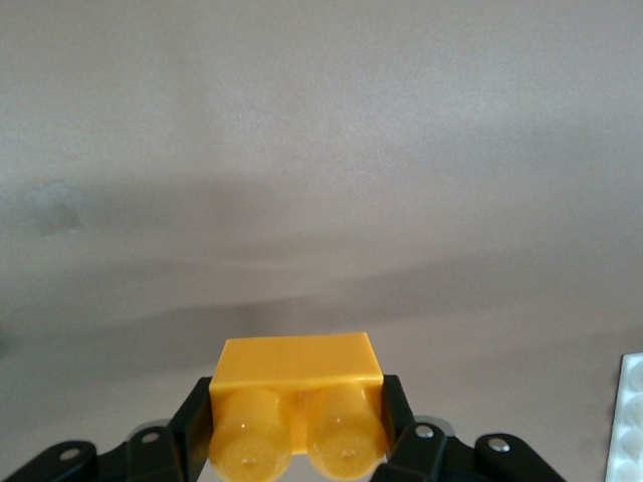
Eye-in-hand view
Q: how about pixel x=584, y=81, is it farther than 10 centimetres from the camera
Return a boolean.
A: True
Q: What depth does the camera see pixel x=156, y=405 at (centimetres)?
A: 25.8
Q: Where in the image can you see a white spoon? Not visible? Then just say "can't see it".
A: can't see it
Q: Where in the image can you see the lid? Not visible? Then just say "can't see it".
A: can't see it
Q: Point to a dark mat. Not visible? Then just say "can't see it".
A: can't see it
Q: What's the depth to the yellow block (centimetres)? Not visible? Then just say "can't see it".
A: 13.5
